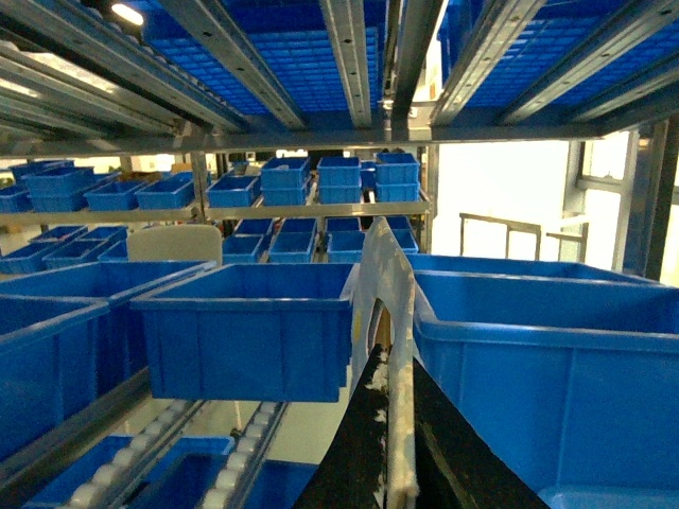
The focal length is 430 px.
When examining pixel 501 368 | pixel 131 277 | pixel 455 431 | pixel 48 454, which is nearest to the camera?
pixel 455 431

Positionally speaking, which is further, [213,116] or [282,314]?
[213,116]

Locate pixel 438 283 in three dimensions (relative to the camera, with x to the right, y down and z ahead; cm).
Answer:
(15.1, 3.5, 73.3)

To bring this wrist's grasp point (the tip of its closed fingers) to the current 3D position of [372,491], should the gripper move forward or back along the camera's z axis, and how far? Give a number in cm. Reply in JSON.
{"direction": "back", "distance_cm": 4.1}

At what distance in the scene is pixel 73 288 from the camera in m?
0.957

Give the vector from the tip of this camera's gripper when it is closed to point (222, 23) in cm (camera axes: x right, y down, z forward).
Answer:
(-13.2, -25.3, 30.6)

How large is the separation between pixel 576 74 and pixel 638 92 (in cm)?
19.5

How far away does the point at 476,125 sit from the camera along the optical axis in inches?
35.09

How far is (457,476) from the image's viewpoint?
0.062m

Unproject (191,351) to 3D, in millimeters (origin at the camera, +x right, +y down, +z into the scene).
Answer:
(-255, 141, 679)

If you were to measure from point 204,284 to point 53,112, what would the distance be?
0.428 metres

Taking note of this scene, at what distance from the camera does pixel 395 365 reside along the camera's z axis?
0.278ft

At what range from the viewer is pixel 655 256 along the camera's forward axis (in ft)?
2.835

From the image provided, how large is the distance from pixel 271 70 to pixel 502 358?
514 mm

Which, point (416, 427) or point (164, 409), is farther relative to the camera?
point (164, 409)

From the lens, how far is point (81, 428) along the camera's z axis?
1.859 ft

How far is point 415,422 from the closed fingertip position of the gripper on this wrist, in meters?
0.028

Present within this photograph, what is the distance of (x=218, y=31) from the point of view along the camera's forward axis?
0.414 metres

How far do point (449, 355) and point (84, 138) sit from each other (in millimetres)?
1052

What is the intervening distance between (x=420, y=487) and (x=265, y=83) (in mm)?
649

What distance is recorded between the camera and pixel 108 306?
628 mm

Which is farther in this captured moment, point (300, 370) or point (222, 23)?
point (300, 370)

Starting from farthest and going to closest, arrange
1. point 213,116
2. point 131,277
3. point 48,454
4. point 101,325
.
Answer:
point 131,277
point 213,116
point 101,325
point 48,454

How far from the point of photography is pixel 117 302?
645mm

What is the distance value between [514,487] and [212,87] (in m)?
0.794

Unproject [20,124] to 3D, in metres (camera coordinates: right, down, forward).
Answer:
(-0.823, -0.347, 1.051)

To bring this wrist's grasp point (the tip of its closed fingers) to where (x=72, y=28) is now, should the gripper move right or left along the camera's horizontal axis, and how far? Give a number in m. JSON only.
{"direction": "left", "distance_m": 0.269}
